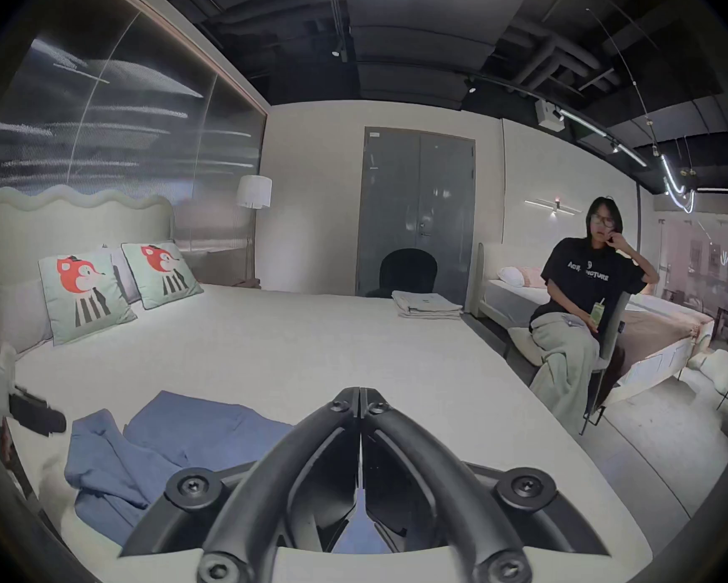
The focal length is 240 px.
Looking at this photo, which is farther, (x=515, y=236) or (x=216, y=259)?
(x=515, y=236)

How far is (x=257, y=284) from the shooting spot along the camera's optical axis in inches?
79.74

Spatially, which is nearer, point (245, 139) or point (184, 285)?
point (184, 285)

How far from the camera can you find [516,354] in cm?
102.3

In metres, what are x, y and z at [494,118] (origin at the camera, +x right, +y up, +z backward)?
(1.835, 2.425, -2.425)

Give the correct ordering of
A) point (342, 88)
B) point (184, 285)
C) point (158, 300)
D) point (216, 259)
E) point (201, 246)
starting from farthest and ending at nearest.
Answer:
1. point (342, 88)
2. point (216, 259)
3. point (201, 246)
4. point (184, 285)
5. point (158, 300)

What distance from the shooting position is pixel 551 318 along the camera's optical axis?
0.818 meters

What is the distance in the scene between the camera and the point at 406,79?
6.598 feet

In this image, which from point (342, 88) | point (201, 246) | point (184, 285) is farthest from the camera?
point (342, 88)

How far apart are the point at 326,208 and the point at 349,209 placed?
28.6cm

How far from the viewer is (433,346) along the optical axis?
0.750 m

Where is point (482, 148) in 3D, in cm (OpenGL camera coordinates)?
(157.5, 190.0, -254.9)

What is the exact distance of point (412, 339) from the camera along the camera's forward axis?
807 mm

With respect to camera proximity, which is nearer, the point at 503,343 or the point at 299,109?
the point at 503,343

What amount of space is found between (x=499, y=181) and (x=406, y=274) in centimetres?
205.8

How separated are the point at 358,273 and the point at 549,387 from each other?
2.549 meters

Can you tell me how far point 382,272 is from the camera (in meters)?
2.060

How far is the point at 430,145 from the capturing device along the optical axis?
2599 millimetres

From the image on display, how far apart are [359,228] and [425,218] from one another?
83.7cm

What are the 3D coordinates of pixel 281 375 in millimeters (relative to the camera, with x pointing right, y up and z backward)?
(-199, -203, -529)

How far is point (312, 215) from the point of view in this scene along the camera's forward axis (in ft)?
9.355

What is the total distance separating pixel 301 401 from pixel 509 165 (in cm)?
354.3

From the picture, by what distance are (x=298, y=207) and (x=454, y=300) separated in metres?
2.350
